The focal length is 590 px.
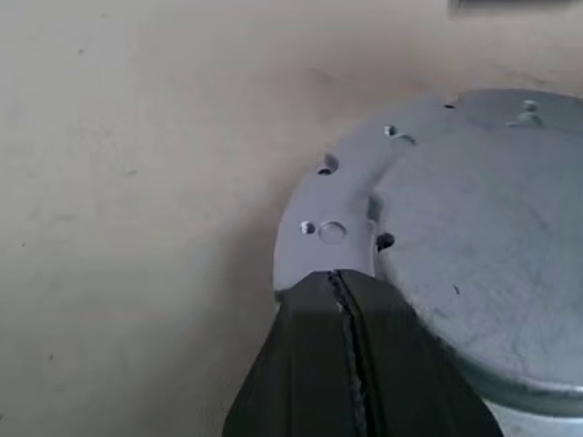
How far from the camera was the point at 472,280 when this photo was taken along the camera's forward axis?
10.2 centimetres

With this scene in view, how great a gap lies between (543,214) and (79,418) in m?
0.094

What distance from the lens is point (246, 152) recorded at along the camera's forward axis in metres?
0.156

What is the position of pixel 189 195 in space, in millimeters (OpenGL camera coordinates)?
(-25, 5, -144)

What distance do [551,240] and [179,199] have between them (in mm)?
82

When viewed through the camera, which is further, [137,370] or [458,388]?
[137,370]

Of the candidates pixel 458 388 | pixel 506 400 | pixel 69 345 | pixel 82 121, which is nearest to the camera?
pixel 458 388

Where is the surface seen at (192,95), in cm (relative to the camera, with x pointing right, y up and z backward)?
(-2.8, 3.5, -16.7)

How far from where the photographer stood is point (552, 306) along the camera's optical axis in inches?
3.87

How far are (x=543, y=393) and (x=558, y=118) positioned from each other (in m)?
0.060

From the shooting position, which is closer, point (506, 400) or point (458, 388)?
point (458, 388)

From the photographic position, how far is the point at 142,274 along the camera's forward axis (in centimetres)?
12.7

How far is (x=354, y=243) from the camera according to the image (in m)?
0.107

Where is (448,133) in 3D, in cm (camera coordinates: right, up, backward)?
(3.2, 1.7, -12.3)

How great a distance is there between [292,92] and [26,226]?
0.272 ft

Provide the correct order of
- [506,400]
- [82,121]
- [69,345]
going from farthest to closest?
[82,121]
[69,345]
[506,400]

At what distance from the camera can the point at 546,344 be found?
0.094 meters

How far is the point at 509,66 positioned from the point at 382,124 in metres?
0.078

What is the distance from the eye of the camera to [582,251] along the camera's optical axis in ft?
0.342

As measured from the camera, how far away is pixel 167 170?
0.148m

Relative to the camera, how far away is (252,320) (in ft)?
0.401

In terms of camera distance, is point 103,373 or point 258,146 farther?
point 258,146

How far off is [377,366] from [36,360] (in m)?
0.077
